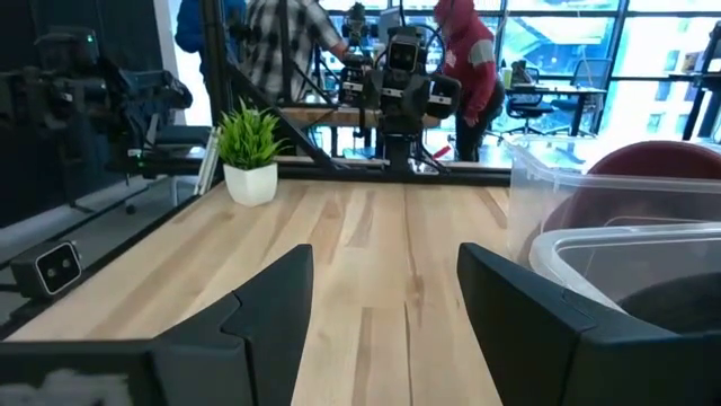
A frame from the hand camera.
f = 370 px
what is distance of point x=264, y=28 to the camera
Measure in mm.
Roughly 2027mm
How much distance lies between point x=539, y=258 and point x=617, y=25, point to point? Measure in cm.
Roughly 424.1cm
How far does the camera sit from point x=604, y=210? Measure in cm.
Roughly 32.0cm
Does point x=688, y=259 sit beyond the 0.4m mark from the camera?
No
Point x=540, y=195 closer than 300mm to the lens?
No
